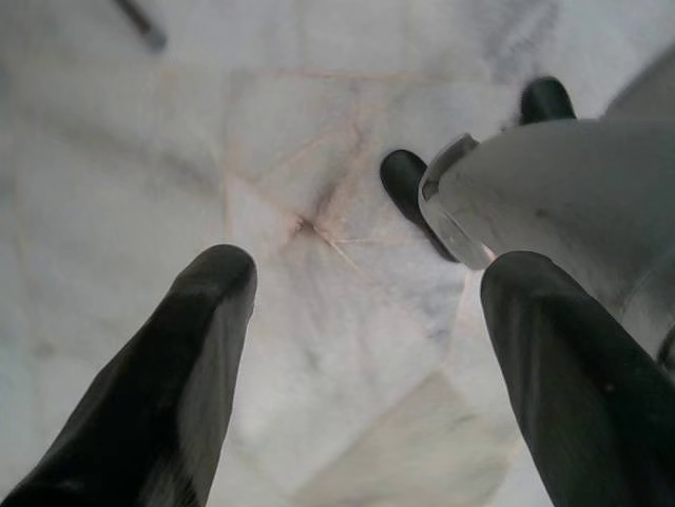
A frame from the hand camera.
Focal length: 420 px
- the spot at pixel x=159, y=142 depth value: 591 millimetres
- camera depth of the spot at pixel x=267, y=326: 646 millimetres
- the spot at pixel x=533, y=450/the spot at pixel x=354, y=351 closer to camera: the spot at pixel x=533, y=450
